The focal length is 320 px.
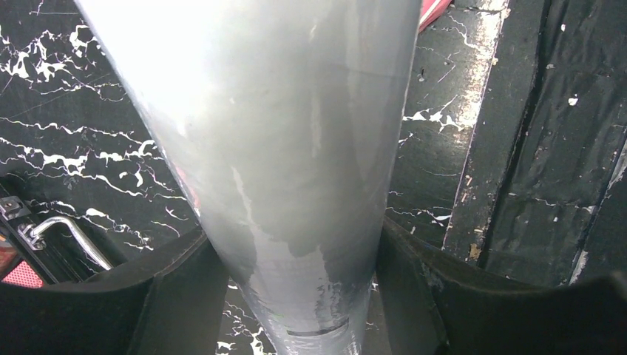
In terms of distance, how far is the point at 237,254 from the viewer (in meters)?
0.09

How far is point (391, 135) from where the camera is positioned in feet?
0.24

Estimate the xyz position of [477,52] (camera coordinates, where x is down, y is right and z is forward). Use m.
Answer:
(-0.097, 0.128, 0.239)

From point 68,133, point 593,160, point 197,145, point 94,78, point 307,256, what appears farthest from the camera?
point 68,133

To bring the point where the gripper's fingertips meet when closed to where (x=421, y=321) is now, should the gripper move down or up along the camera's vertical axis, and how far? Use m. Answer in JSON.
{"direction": "down", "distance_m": 0.020}

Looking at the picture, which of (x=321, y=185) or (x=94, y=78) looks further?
(x=94, y=78)

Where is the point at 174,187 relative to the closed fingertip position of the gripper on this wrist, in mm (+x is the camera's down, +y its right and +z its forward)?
(-11, -134, 178)

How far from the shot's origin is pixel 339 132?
61mm

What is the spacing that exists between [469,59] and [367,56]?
229 mm

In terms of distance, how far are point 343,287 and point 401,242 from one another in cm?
2.4

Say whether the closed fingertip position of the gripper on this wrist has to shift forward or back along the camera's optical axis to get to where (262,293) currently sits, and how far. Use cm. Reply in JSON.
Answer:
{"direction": "back", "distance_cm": 4.5}

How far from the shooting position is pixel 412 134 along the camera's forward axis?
26.1cm

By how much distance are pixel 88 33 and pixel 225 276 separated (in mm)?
323

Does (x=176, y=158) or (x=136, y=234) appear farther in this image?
(x=136, y=234)

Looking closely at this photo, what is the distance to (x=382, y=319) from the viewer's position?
30.0cm

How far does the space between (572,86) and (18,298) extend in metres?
0.31

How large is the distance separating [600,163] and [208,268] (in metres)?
0.28

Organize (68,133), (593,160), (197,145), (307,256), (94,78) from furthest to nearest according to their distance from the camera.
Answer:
(68,133)
(94,78)
(593,160)
(307,256)
(197,145)

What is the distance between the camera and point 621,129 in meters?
0.23

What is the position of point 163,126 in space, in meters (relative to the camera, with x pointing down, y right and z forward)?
(-0.011, -0.028, 0.062)

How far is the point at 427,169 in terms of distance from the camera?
26.3 cm

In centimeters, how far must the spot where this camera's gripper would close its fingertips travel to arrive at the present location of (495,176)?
18.8

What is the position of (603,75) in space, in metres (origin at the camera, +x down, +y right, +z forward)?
(-0.074, 0.210, 0.224)

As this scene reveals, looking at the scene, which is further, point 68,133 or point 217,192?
point 68,133

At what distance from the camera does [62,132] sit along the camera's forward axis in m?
0.35

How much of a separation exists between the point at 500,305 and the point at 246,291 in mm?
85

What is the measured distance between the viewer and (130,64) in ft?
0.18
